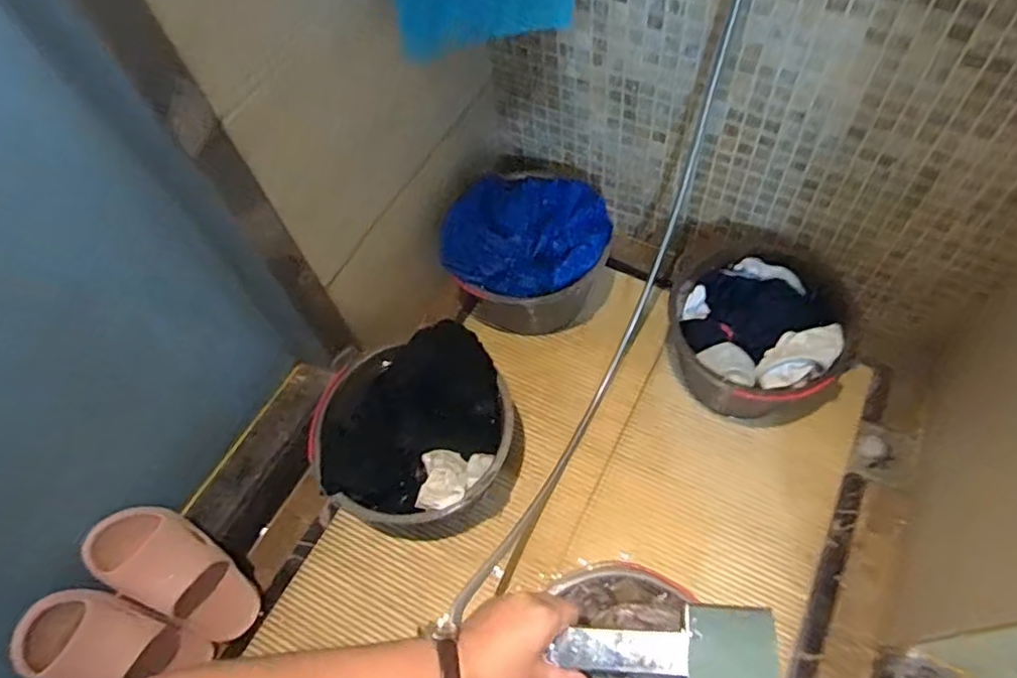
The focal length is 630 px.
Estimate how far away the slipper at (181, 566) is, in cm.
82.6
